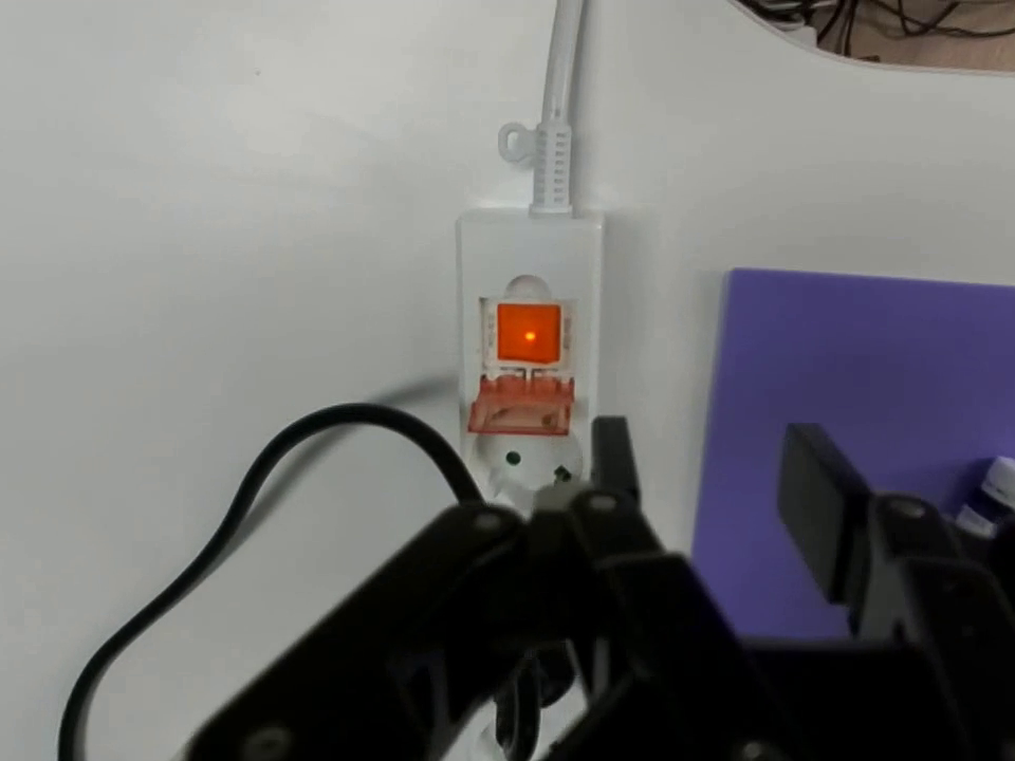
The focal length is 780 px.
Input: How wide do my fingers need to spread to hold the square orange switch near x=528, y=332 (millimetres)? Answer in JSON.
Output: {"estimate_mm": 22}
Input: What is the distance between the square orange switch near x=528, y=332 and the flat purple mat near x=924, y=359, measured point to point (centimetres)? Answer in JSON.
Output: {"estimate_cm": 15.7}
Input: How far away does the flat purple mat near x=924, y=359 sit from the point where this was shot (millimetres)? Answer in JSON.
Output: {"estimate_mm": 302}
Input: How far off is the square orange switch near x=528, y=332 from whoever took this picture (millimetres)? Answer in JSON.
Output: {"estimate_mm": 265}
